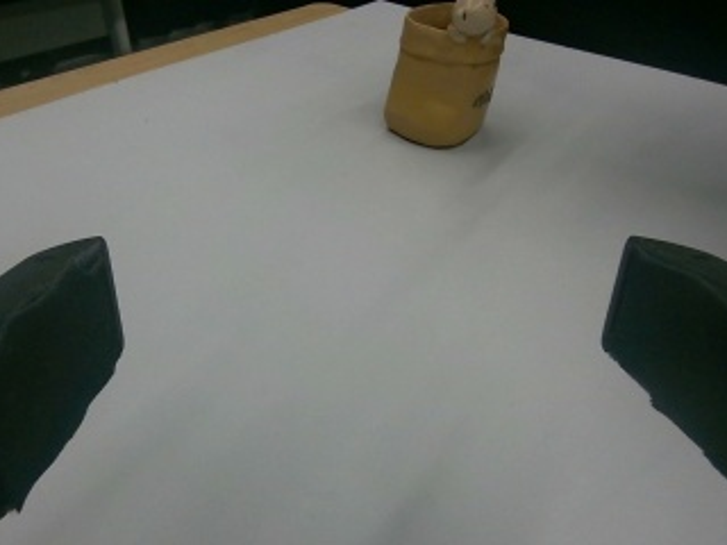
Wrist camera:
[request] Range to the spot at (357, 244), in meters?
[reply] Estimated at 0.277 m.
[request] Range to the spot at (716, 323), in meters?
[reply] Estimated at 0.070 m.
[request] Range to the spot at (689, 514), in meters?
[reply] Estimated at 0.183 m.
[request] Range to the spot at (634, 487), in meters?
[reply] Estimated at 0.188 m.
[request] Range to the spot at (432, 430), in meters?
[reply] Estimated at 0.196 m.
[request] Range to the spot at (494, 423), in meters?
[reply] Estimated at 0.202 m.
